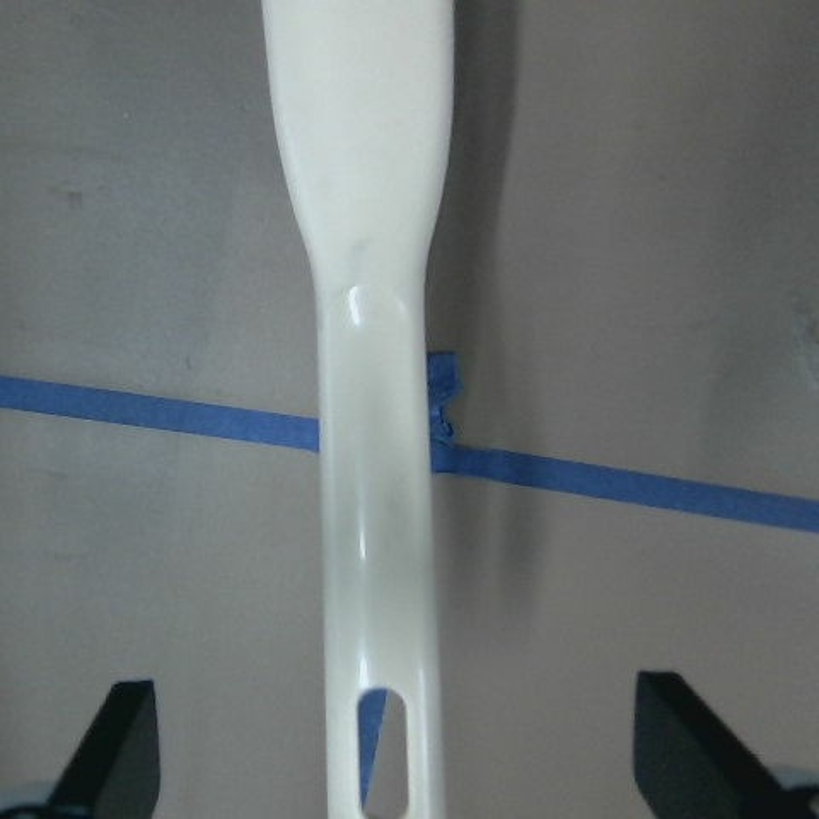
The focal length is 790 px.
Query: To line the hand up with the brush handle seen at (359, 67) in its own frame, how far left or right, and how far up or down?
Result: left by 0.5 centimeters / up by 13.3 centimeters
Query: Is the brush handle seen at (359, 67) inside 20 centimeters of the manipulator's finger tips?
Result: yes
